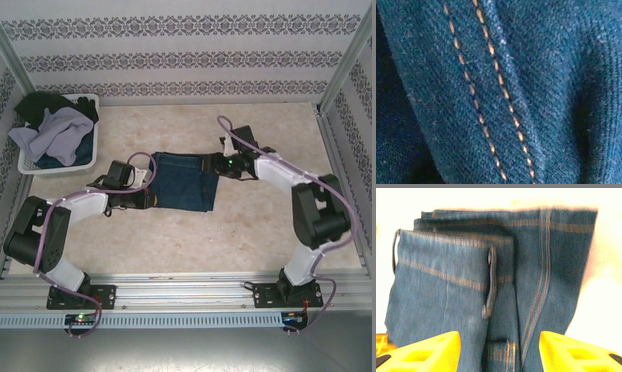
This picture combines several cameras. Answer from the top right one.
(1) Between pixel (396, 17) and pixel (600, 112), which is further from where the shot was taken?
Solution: Pixel (600, 112) is the more distant one.
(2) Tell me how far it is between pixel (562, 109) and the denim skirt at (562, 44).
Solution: Around 0.7 inches, point to point.
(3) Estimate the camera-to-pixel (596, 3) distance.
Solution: Roughly 3.3 inches from the viewpoint.
